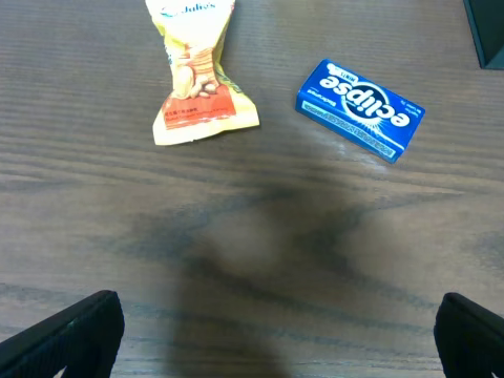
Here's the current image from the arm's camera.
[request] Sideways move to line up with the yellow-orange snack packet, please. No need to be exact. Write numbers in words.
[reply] Four centimetres to the left
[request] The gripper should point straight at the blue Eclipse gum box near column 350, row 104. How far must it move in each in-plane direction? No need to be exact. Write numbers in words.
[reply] Five centimetres to the right, then three centimetres up
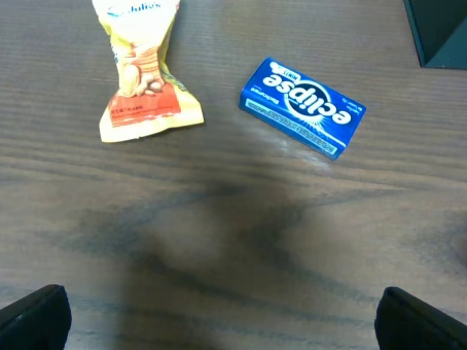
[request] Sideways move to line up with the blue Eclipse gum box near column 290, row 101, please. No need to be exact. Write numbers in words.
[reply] Five centimetres to the right
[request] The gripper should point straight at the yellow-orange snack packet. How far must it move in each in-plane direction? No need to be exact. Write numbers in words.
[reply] Four centimetres to the left, then two centimetres up
